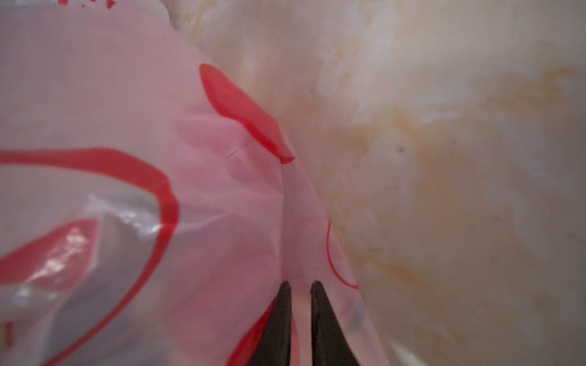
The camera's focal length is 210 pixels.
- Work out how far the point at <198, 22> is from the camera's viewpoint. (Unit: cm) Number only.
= 16.8
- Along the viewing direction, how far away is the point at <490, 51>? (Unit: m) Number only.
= 0.070
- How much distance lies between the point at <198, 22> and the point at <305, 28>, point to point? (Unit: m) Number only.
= 0.111
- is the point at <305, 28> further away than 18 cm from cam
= No
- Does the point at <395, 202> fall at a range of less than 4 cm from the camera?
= No
